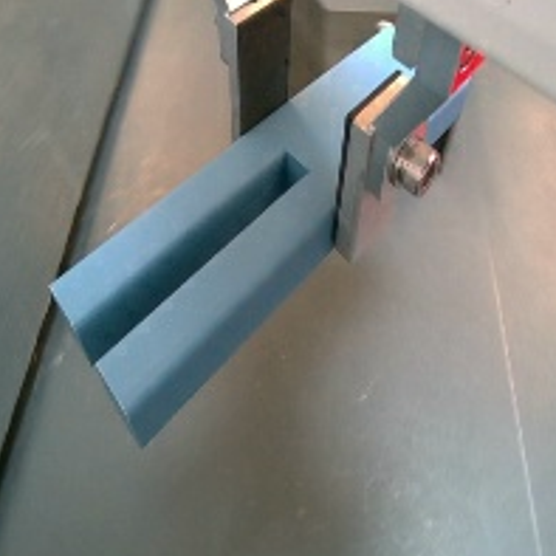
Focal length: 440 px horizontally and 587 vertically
The block at <218, 266> is how far from the camera? A rough figure will do. Tell me briefly.
Somewhere near 5 inches.

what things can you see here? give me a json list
["blue slotted block", "metal gripper jaws", "round metal bolt", "red object partly hidden", "grey surface"]

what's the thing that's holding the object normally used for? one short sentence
it's used to grip and hold things.

am i right that the spot at <430, 292> is further from camera than the spot at <272, 55>
yes

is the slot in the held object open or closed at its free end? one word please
open

